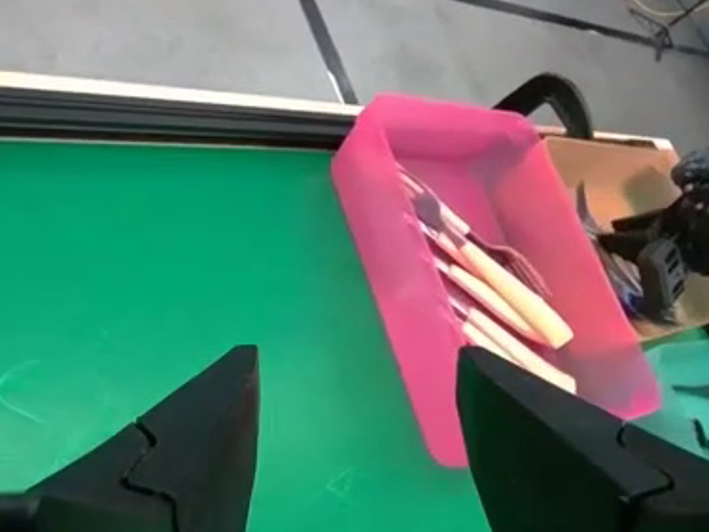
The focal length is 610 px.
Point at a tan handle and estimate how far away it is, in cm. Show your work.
Position in the image: (530, 305)
Edges: (463, 243), (566, 341)
Size in pixels = √((566 − 463)² + (341 − 243)²) = 142 px
Physical size ≈ 11.3 cm
Distance from the camera = focal length × physical size ÷ size in pixels = 610 × 11.3 ÷ 142 = 48.5 cm
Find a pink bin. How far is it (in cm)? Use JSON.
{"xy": [471, 148], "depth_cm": 54.4}
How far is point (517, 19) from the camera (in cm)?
278.2
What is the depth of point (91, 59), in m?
1.47
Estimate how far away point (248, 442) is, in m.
0.09
